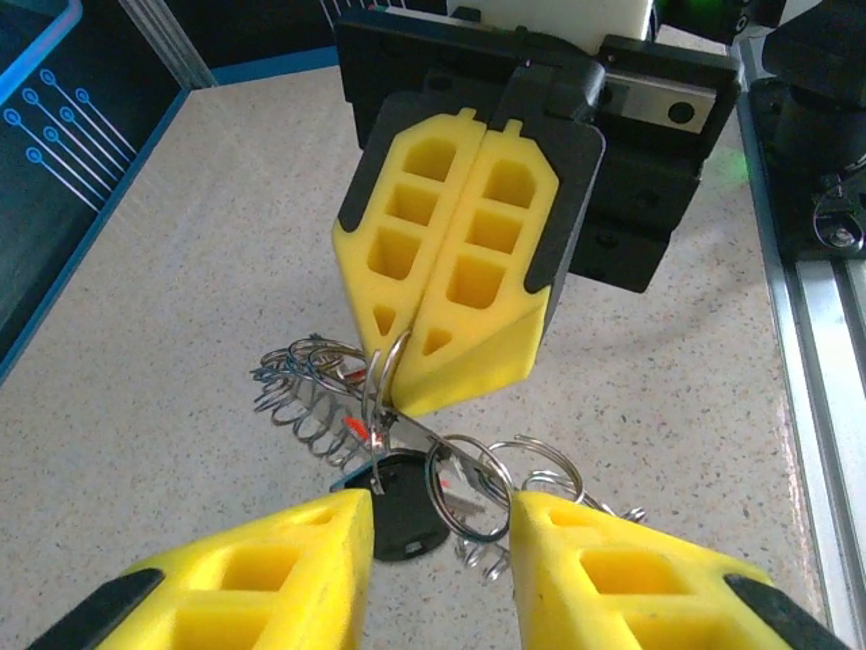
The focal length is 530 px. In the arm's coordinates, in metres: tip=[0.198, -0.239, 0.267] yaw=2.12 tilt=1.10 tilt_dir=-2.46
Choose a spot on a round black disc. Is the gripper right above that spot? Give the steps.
Round black disc: at (402, 512)
Going straight down, the gripper lands at: (561, 638)
Offset right in the image ≈ -0.014 m
Offset up in the image ≈ 0.007 m
Image right, in the arm's axes = (cos(yaw), sin(yaw)) = (cos(2.12), sin(2.12)) = (-0.522, 0.853)
Image up, in the arm's axes = (-sin(yaw), cos(yaw)) = (-0.853, -0.522)
Move = offset right · image right + offset up · image up = -0.014 · (-0.522, 0.853) + 0.007 · (-0.853, -0.522) = (0.001, -0.016) m
Target = tip + move = (0.198, -0.239) + (0.001, -0.016) = (0.199, -0.255) m
Length of the move = √(0.001² + (-0.016)²) = 0.016 m
Lined up (within 0.02 m)? 0.016 < 0.02, so yes
